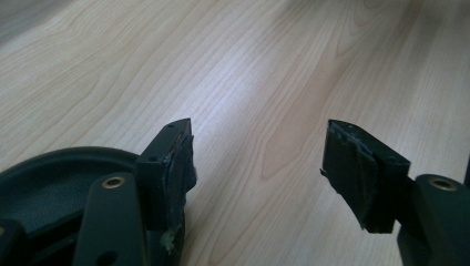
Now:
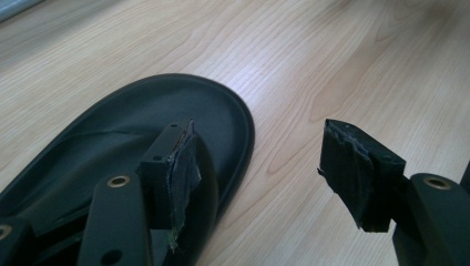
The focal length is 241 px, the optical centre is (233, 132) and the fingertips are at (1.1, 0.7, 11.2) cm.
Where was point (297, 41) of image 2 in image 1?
[248, 61]
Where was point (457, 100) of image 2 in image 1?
[437, 117]
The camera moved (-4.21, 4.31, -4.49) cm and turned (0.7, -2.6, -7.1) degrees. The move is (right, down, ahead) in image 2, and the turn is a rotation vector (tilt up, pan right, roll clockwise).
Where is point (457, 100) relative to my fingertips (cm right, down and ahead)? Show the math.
In image 1: (437, 117)
Lens distortion: small
Corrected for the turn = (437, 117) rotated by (-0.7, 2.6, 7.1) degrees = (457, 146)
Parallax in y = 146 - 100 = 46 px
Pixels from centre = 146 - 132 = 14 px
Depth = (focal length · move down - pixels from centre · move ahead) / parallax = (241 · 4.31 - 14 · (-4.49)) / 46 = (1038.71 - (-62.86)) / 46 = 1101.57 / 46 = 23.9 cm
Right of the camera ≈ 22.4 cm
Down from the camera ≈ -3.2 cm
Offset = (right, down, depth) - fingertips = (22.4, -3.2, 23.9) - (1.1, 0.7, 11.2) = (21.3, -3.9, 12.7) cm
Between the fingers? no
